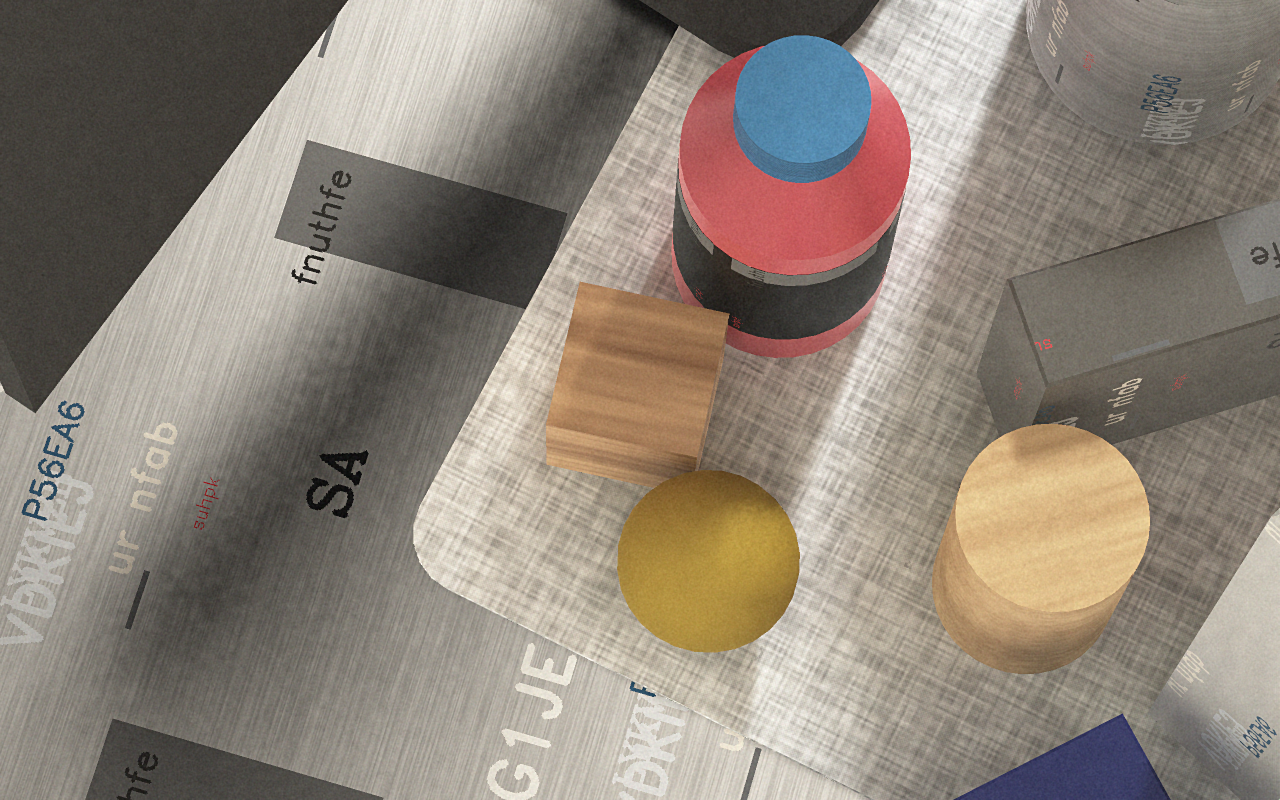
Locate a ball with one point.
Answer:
(708, 561)

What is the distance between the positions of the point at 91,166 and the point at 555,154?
21.4 centimetres

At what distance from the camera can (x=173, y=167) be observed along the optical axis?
0.874m

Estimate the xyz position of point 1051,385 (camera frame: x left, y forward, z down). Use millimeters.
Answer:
(-92, 926, -3)

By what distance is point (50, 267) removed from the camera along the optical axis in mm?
839

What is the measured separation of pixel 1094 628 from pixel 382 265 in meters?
0.196

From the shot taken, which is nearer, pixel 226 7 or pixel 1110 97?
pixel 226 7

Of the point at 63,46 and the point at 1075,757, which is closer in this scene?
the point at 63,46

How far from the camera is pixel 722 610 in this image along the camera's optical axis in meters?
0.947

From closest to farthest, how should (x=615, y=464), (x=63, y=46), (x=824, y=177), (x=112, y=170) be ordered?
(x=63, y=46) → (x=112, y=170) → (x=824, y=177) → (x=615, y=464)

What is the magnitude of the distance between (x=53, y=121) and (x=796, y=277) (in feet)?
0.709

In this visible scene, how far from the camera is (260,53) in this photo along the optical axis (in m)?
0.882

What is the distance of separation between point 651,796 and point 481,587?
6.4 cm

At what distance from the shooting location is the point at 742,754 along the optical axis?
0.976 m

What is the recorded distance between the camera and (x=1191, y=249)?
935mm

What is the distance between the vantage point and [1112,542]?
927 millimetres

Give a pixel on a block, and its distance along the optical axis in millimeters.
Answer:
[635,386], 964 millimeters

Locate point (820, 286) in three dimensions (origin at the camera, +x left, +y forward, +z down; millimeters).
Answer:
(-42, 952, -26)

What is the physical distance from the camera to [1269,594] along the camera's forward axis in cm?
84.3
